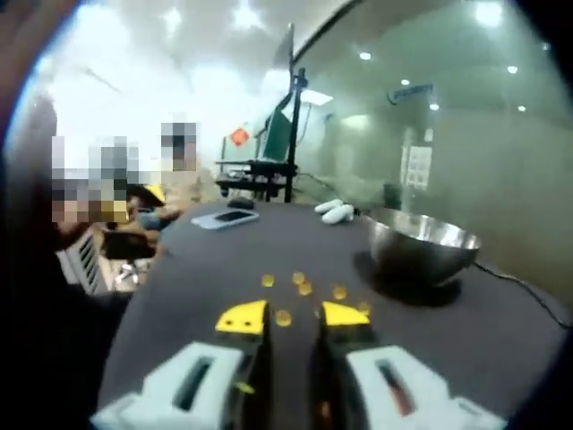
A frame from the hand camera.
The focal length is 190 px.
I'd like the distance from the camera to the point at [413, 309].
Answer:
18cm.
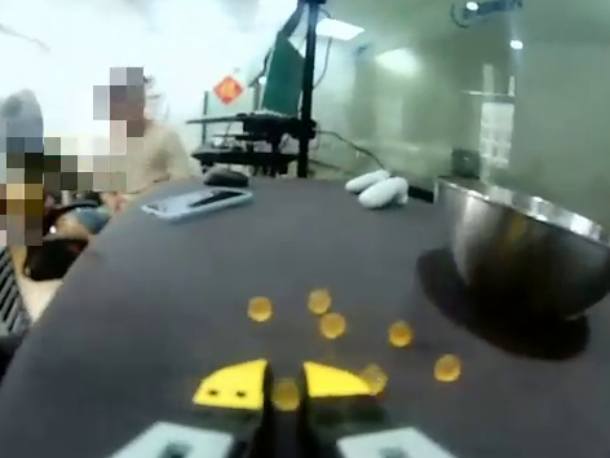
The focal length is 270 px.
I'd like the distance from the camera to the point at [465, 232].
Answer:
16cm.
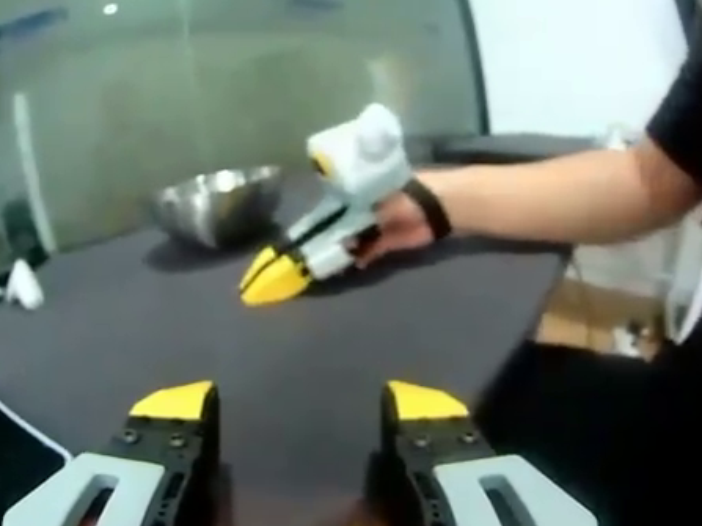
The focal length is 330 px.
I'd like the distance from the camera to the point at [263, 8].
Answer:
67cm.
